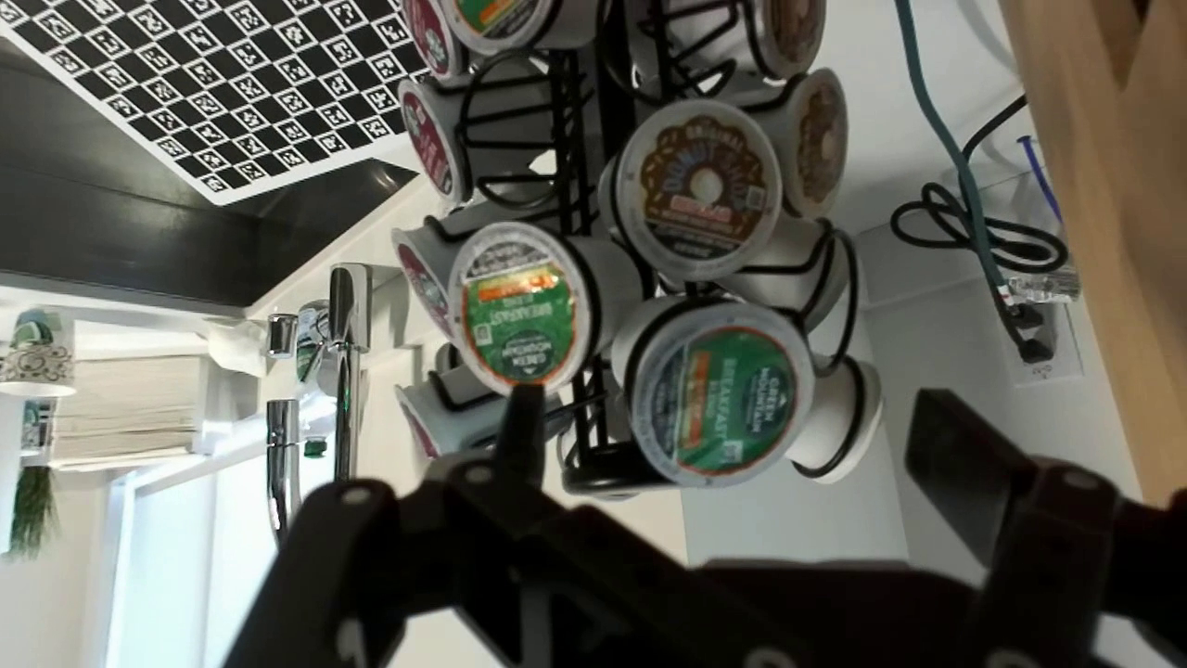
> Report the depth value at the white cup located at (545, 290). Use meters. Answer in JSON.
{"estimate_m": 0.188}
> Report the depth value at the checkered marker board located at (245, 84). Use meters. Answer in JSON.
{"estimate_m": 0.459}
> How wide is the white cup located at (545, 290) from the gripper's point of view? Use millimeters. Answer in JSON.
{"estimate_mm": 53}
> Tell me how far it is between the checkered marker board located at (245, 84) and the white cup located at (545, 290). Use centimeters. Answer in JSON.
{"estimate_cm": 38.4}
